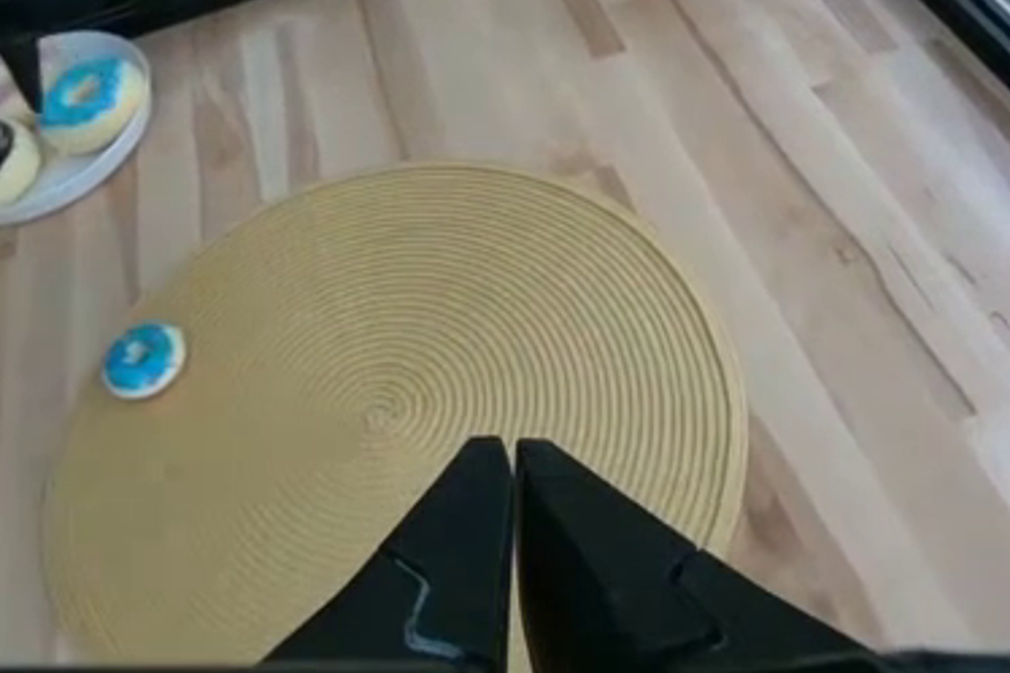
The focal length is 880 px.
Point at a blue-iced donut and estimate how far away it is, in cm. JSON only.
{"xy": [149, 352], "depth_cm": 50.1}
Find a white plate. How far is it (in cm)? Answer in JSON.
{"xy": [71, 177], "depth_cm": 61.8}
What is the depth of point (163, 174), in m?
0.62
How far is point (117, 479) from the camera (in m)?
0.47
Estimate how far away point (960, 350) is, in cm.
42.1
